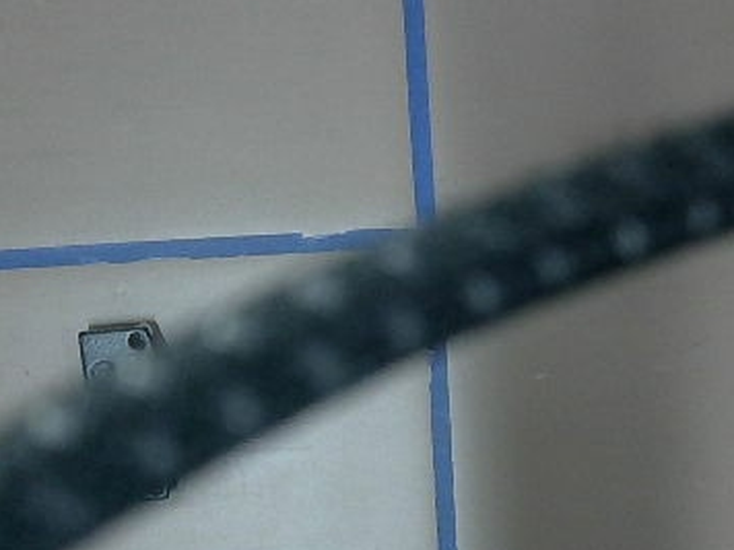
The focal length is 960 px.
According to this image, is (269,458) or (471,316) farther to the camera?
(269,458)

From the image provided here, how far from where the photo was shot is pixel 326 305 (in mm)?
124

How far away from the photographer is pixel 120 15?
0.482 metres

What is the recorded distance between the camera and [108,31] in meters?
0.483

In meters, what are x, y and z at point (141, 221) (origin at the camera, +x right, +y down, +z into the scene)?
(-0.112, -0.026, 0.488)

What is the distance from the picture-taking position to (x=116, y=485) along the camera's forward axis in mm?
82

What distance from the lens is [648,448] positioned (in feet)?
1.558

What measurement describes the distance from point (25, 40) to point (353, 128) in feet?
0.543

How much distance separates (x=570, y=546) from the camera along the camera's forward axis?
0.482 metres

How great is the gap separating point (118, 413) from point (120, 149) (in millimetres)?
382

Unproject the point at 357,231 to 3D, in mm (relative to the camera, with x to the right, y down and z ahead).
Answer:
(-4, -21, 479)

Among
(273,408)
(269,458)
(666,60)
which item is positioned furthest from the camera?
(269,458)

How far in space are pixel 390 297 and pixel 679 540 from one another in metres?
0.431

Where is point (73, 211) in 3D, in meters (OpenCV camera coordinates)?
(-0.146, -0.031, 0.491)

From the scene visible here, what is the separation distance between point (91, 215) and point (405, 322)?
1.383 ft

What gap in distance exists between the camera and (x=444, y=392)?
481 mm

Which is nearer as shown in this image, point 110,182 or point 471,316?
point 471,316

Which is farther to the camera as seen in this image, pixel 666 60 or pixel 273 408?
pixel 666 60

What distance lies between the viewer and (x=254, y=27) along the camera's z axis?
1.564 feet

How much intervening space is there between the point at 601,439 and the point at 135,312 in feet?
0.804

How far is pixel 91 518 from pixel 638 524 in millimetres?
442

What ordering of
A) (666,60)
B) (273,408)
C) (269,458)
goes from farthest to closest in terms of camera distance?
(269,458) > (666,60) > (273,408)

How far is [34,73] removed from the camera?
1.599 ft
